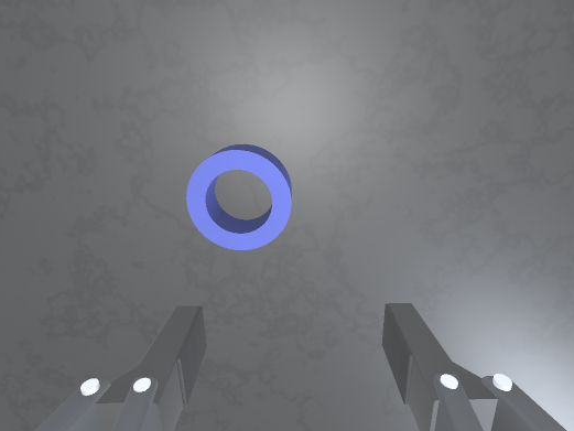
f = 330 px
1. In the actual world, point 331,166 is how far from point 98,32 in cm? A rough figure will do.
about 13 cm
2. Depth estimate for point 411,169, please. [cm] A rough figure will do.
about 17 cm
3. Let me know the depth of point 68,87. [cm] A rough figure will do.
about 16 cm
